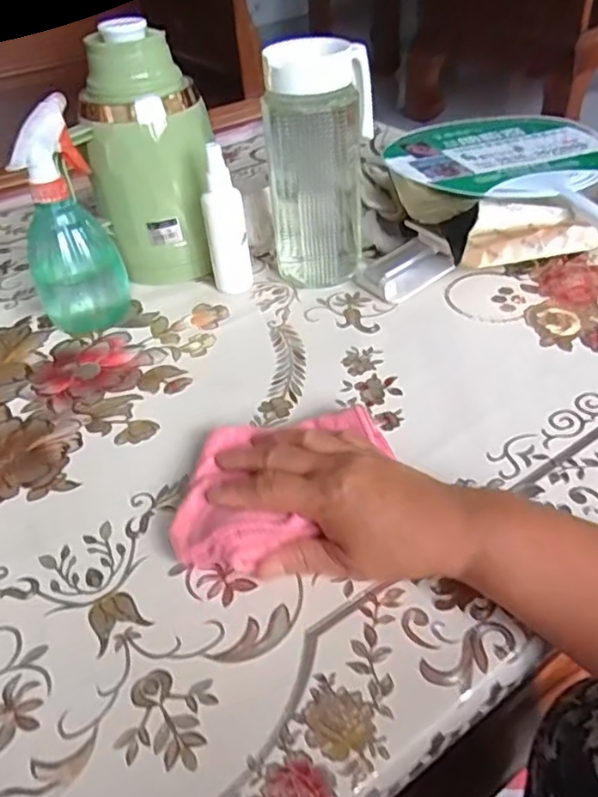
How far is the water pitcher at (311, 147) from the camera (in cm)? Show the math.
Opposite edges: (313, 36), (327, 288)
True size: about 23.5 cm
Size in the image = sqrt((327 - 313)^2 + (288 - 36)^2) = 252 px
Focal length: about 620 px
Depth = focal length * true size / size in the image = 620 * 23.5 / 252 = 57.8 cm
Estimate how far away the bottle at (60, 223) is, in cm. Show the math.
Opposite edges: (28, 115), (104, 330)
True size: about 20.5 cm
Size in the image = sqrt((104 - 28)^2 + (330 - 115)^2) = 228 px
Depth = focal length * true size / size in the image = 620 * 20.5 / 228 = 55.7 cm
